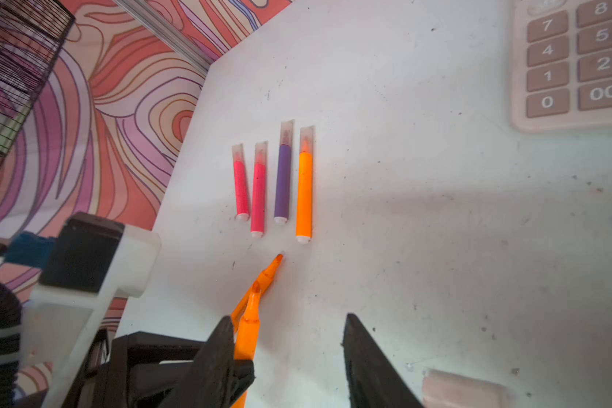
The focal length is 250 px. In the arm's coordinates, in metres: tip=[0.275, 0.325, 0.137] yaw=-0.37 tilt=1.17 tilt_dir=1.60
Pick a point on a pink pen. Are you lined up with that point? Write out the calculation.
Pink pen: pixel (260, 148)
Spot straight below the gripper: (397, 336)
Offset right in the image ≈ -0.137 m
Offset up in the image ≈ 0.225 m
Image right, in the arm's axes = (cos(yaw), sin(yaw)) = (cos(-0.37), sin(-0.37)) = (0.932, -0.362)
Image up, in the arm's axes = (-sin(yaw), cos(yaw)) = (0.362, 0.932)
Move = offset right × image right + offset up × image up = -0.137 × (0.932, -0.362) + 0.225 × (0.362, 0.932) = (-0.046, 0.259) m
New position = tip + move = (0.275, 0.325) + (-0.046, 0.259) = (0.229, 0.584) m
Distance to move = √((-0.046)² + 0.259²) = 0.263 m
Lined up (within 0.02 m)? 0.263 ≥ 0.02, so no
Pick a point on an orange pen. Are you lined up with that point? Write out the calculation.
Orange pen: pixel (304, 212)
Spot straight below the gripper: (397, 336)
Offset right in the image ≈ -0.066 m
Offset up in the image ≈ 0.107 m
Image right, in the arm's axes = (cos(yaw), sin(yaw)) = (cos(-0.37), sin(-0.37)) = (0.932, -0.362)
Image up, in the arm's axes = (-sin(yaw), cos(yaw)) = (0.362, 0.932)
Move = offset right × image right + offset up × image up = -0.066 × (0.932, -0.362) + 0.107 × (0.362, 0.932) = (-0.023, 0.124) m
New position = tip + move = (0.275, 0.325) + (-0.023, 0.124) = (0.252, 0.449) m
Distance to move = √((-0.023)² + 0.124²) = 0.126 m
Lined up (within 0.02 m)? 0.126 ≥ 0.02, so no
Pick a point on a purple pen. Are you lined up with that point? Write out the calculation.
Purple pen: pixel (287, 125)
Spot straight below the gripper: (397, 336)
Offset right in the image ≈ -0.086 m
Offset up in the image ≈ 0.235 m
Image right, in the arm's axes = (cos(yaw), sin(yaw)) = (cos(-0.37), sin(-0.37)) = (0.932, -0.362)
Image up, in the arm's axes = (-sin(yaw), cos(yaw)) = (0.362, 0.932)
Move = offset right × image right + offset up × image up = -0.086 × (0.932, -0.362) + 0.235 × (0.362, 0.932) = (0.005, 0.250) m
New position = tip + move = (0.275, 0.325) + (0.005, 0.250) = (0.280, 0.575) m
Distance to move = √(0.005² + 0.250²) = 0.250 m
Lined up (within 0.02 m)? 0.250 ≥ 0.02, so no
